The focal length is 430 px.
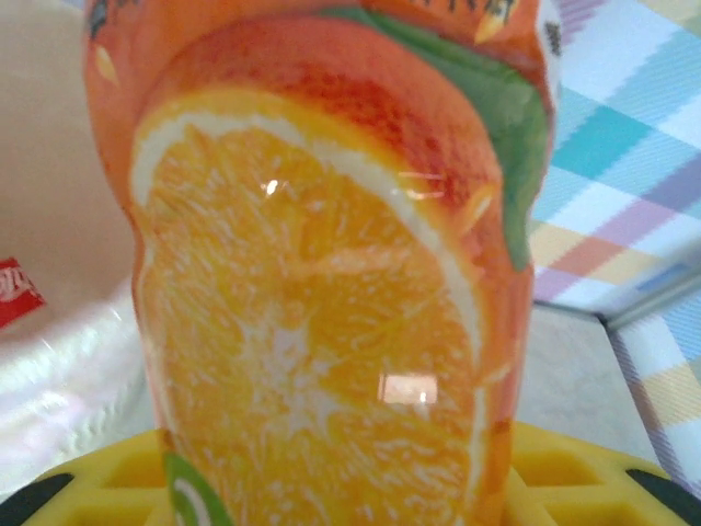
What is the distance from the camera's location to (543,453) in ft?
0.227

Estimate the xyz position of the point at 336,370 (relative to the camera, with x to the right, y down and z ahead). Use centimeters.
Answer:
(-0.1, 1.4, 5.6)

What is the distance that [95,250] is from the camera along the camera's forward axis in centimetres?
41.2

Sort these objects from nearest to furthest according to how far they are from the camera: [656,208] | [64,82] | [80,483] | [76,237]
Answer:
1. [80,483]
2. [64,82]
3. [76,237]
4. [656,208]

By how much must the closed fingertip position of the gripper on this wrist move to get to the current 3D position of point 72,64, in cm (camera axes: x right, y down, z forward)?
(-17.9, -16.7, 18.7)

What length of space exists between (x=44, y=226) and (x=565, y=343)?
0.774 meters

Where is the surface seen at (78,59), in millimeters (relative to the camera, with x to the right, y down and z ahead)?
(-173, -133, 277)

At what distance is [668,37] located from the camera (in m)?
0.406

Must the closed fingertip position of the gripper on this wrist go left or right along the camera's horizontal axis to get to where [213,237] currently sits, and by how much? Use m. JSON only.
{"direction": "left", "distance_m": 0.018}

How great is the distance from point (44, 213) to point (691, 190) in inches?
30.22

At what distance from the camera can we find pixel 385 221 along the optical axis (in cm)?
5.6

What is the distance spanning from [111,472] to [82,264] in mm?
431

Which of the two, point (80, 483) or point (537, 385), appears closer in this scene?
point (80, 483)

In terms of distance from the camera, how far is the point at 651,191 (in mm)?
577

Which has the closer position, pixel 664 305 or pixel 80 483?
pixel 80 483

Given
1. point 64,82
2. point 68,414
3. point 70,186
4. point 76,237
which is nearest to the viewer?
point 68,414

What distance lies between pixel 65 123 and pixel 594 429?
77.7 cm

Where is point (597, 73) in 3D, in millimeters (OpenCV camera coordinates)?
(258, -194, 433)

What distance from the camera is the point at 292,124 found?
5.4 cm

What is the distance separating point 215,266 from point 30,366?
0.143 meters

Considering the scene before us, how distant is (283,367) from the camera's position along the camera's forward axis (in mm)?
56

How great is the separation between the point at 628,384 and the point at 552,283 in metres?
0.256

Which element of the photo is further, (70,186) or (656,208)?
(656,208)

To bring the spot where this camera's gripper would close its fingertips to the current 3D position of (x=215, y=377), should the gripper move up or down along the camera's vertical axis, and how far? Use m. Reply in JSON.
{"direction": "up", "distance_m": 0.020}

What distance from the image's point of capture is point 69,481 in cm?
6.1

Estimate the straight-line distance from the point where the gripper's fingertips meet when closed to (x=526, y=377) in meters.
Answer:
0.654

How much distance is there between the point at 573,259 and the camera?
69.6 centimetres
